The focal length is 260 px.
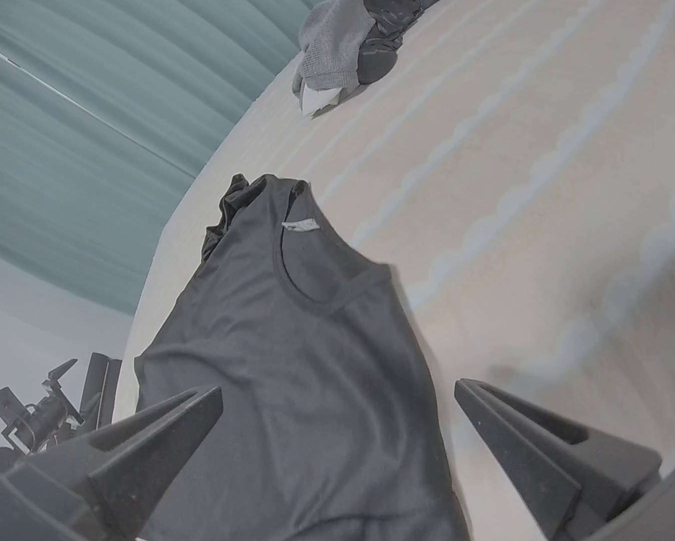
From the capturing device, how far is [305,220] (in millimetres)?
253

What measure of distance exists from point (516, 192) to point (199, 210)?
0.821 m

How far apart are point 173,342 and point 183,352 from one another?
0.252 ft

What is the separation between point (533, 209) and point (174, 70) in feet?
5.484

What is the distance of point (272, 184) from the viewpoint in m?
0.328

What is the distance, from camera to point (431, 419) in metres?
0.115

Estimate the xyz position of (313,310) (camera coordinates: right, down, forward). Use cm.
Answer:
(-1.9, 3.1, 20.1)

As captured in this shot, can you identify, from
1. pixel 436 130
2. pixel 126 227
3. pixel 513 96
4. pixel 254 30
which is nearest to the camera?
pixel 513 96

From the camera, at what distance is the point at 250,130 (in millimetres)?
734

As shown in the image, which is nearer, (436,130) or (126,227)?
(436,130)

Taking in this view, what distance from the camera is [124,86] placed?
94.8 centimetres

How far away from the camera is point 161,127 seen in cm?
118.2

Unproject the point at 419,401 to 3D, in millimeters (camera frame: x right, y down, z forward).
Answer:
(41, 67, 121)

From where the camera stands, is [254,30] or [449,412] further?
[254,30]

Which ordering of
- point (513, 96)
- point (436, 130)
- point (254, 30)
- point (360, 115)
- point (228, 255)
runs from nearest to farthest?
point (513, 96) → point (436, 130) → point (360, 115) → point (228, 255) → point (254, 30)

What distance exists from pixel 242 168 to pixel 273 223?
34.9 centimetres

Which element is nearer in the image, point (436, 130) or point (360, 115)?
point (436, 130)

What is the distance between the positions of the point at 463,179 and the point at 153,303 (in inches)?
34.56

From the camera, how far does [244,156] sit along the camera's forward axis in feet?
1.957

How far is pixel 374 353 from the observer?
150 mm

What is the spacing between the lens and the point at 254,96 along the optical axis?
4.063ft

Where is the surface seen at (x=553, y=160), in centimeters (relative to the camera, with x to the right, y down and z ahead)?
(12.7, -6.3, 11.7)

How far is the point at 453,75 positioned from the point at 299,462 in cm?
34.9
